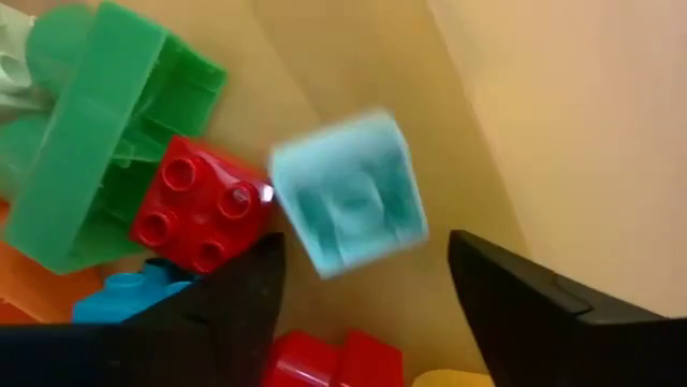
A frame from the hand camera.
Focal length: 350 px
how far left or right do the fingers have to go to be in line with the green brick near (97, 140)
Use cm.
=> Left: 6.8cm
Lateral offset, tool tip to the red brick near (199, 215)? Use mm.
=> Left: 49mm
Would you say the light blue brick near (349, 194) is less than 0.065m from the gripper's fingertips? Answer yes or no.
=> Yes
